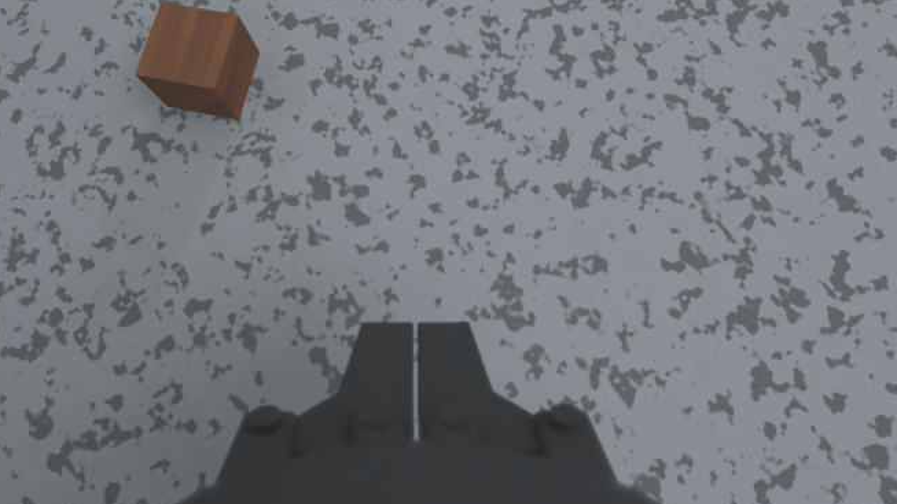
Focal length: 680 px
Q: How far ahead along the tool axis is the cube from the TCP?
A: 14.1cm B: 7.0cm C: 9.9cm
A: B
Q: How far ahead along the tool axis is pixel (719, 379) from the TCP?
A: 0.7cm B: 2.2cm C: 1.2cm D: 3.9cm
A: D
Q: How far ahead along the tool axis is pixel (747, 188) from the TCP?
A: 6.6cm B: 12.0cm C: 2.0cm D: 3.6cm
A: A
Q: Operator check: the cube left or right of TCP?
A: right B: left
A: B
